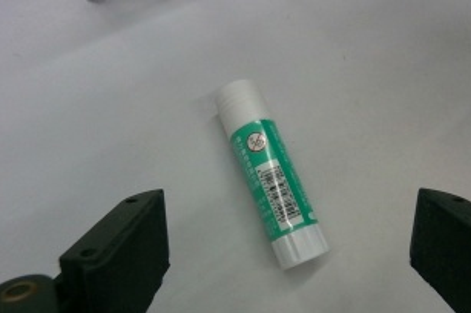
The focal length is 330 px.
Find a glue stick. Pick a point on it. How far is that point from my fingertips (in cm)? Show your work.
Where the fingertips would meet: pixel (294, 203), depth ≈ 11.2 cm
Glue stick: pixel (272, 175), depth ≈ 15.4 cm
Forward = object depth − fingertip depth = 15.4 − 11.2 = 4.2 cm
Right of the fingertips ≈ -0.6 cm
Down from the fingertips ≈ -1.0 cm
Straight-line distance = √(forward² + right² + down²) = √(4.2² + (-0.6)² + (-1.0)²) = 4.4 cm
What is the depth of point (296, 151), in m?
0.190
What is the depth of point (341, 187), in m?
0.187
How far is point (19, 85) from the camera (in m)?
0.170
